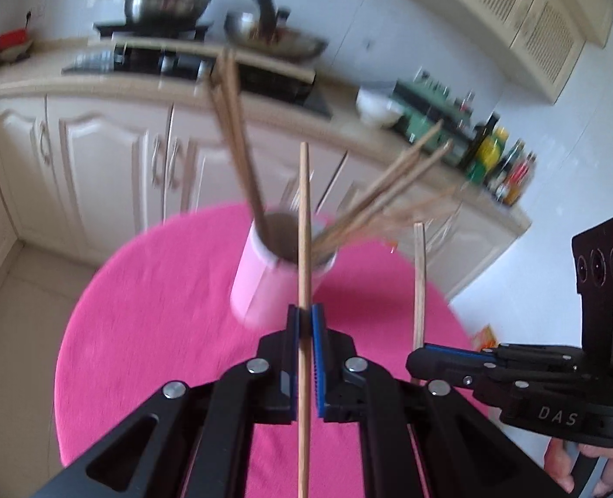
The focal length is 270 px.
Q: How much larger is the depth of the point at (x=113, y=183) than that of the point at (x=320, y=318)?
A. 47.6cm B. 99.0cm C. 11.0cm D. 22.9cm
A: A
Q: How far off is the point at (x=264, y=315) from whoever took this picture?
A. 25.7cm B. 55.3cm C. 37.7cm D. 81.2cm
A: A
Q: how much further back is the point at (x=83, y=224) compared to the point at (x=184, y=331)
A. 43.3cm B. 72.4cm C. 26.0cm
A: A
Q: So how far away from us is the point at (x=328, y=212) in this picture?
A. 71.7cm B. 36.9cm
A: A
